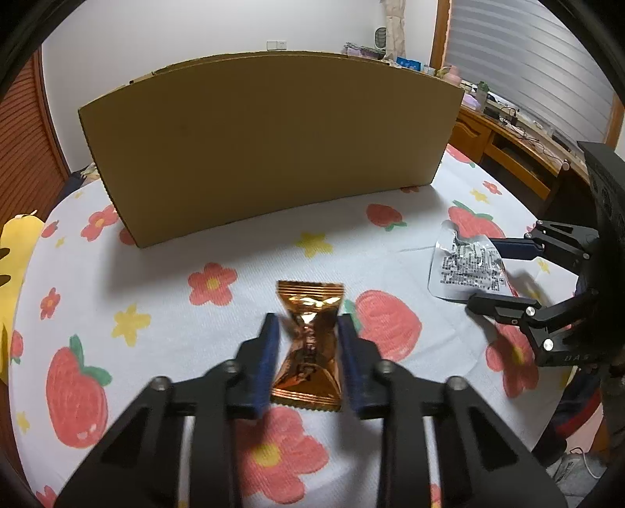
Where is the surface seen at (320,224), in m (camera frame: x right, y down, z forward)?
(0.007, -0.028, 0.187)

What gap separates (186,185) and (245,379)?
0.127 m

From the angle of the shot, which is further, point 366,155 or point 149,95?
point 366,155

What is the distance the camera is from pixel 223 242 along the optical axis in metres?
0.168

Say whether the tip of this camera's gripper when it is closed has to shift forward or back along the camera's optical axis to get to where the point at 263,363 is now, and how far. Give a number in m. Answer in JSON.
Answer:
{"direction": "back", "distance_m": 0.049}

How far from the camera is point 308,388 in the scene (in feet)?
0.344

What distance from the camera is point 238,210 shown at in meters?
0.175

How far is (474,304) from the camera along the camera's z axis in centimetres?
13.7

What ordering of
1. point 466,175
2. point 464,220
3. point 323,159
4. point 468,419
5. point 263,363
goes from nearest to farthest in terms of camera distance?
point 468,419, point 263,363, point 323,159, point 464,220, point 466,175

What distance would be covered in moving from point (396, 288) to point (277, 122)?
131 millimetres

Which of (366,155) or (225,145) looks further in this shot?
(366,155)

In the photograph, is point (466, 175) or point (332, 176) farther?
point (466, 175)

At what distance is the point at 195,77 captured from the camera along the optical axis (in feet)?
0.288

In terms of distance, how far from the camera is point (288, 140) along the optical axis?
144 mm

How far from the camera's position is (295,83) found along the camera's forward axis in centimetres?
11.3

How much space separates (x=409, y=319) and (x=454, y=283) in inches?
1.85

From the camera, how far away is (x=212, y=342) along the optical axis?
121 mm

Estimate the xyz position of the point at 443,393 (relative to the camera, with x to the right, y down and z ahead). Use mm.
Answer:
(45, 46, 63)

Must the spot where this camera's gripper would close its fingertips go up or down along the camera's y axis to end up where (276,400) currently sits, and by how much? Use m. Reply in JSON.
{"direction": "down", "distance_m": 0.035}

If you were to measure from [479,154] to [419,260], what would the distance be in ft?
4.296

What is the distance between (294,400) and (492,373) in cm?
12.8

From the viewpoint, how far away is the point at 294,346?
11.4 centimetres

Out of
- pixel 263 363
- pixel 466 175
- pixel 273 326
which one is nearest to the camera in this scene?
pixel 263 363

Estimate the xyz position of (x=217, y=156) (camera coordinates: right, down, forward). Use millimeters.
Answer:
(-58, -65, 133)

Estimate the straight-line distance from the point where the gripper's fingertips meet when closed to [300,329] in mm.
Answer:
15

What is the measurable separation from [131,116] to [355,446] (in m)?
0.207

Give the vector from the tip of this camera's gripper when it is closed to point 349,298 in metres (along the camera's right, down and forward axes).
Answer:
(0.024, -0.011, 0.015)
